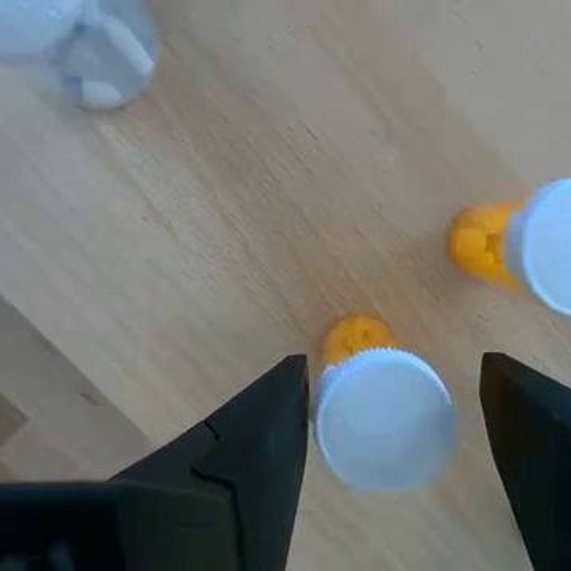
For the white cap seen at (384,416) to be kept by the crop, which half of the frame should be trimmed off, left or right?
left
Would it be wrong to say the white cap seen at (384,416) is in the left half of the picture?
yes
